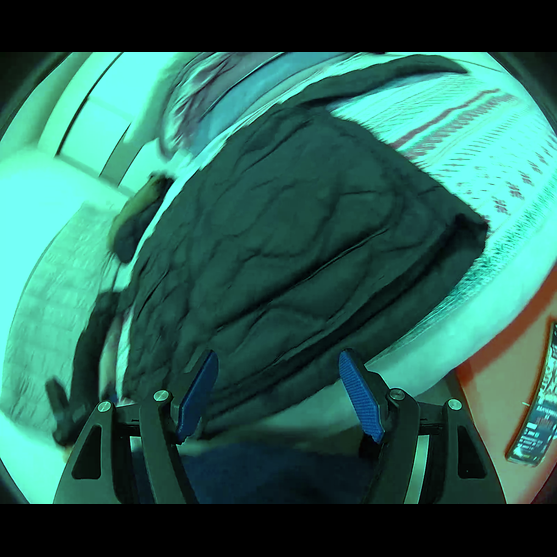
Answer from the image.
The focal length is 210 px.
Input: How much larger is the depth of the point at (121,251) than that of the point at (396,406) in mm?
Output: 957
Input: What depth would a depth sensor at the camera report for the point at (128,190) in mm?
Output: 1831
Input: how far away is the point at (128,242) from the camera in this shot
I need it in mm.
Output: 978
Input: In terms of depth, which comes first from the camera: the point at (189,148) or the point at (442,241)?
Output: point at (442,241)
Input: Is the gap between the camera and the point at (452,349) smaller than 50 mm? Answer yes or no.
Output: no
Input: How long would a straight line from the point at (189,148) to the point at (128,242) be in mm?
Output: 658
